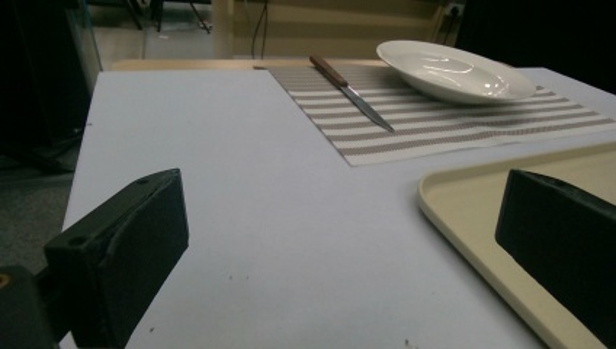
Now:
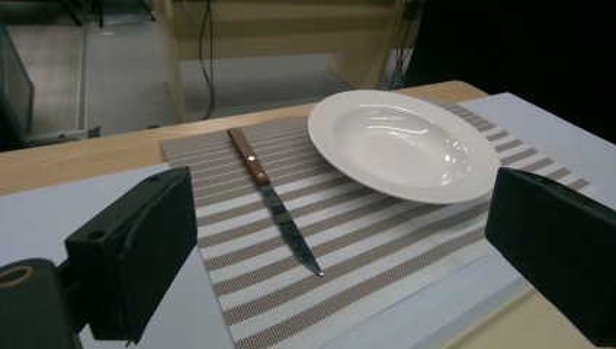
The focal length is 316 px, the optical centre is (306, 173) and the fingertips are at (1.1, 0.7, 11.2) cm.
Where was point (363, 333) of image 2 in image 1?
[429, 160]
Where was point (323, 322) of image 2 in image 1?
[398, 151]
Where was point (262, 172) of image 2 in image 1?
[342, 78]
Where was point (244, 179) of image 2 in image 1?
[327, 84]
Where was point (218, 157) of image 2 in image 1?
[305, 72]
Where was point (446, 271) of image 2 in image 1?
[491, 143]
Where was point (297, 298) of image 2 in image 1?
[378, 139]
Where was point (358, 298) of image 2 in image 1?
[422, 145]
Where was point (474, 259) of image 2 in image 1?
[513, 142]
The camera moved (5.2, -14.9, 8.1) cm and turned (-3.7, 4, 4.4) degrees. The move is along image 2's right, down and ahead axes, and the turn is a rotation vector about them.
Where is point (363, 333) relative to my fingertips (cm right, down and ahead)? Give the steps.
Same point in image 1: (429, 160)
Lens distortion: small
Corrected for the turn = (429, 160) rotated by (3.7, -4, -4.4) degrees = (403, 132)
Disparity in y = 132 - 333 = -201 px
Pixels from centre = 132 - 173 = -41 px
Depth = (focal length · move down - pixels from centre · move ahead) / disparity = (316 · (-14.9) - (-41) · 8.1) / (-201) = (-4708.4 - (-332.1)) / (-201) = -4376.3 / (-201) = 21.8 cm
Right of the camera = (x - centre x) · depth / focal length = (363 - 306) · 21.8 / 316 = 3.9 cm
Down from the camera = (y - centre y) · depth / focal length = (333 - 173) · 21.8 / 316 = 11.0 cm
From the fingertips = (right, down, depth) - fingertips = (3.9, 11.0, 21.8) - (1.1, 0.7, 11.2) = (2.8, 10.3, 10.6) cm
Is that point where the fingertips would close? no
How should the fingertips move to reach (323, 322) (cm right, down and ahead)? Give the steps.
Same point in image 1: (398, 151)
Lens distortion: small
Corrected for the turn = (398, 151) rotated by (3.7, -4, -4.4) degrees = (372, 125)
Disparity in y = 125 - 322 = -197 px
Pixels from centre = 125 - 173 = -48 px
Depth = (focal length · move down - pixels from centre · move ahead) / disparity = (316 · (-14.9) - (-48) · 8.1) / (-197) = (-4708.4 - (-388.8)) / (-197) = -4319.6 / (-197) = 21.9 cm
Right of the camera = (x - centre x) · depth / focal length = (323 - 306) · 21.9 / 316 = 1.2 cm
Down from the camera = (y - centre y) · depth / focal length = (322 - 173) · 21.9 / 316 = 10.3 cm
From the fingertips = (right, down, depth) - fingertips = (1.2, 10.3, 21.9) - (1.1, 0.7, 11.2) = (0.1, 9.6, 10.7) cm
Is that point where the fingertips would close? no
